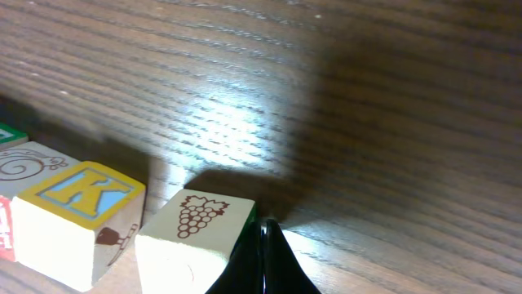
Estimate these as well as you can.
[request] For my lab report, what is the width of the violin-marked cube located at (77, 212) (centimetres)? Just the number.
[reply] 4.0
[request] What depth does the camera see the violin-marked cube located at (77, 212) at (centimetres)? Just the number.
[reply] 8.7
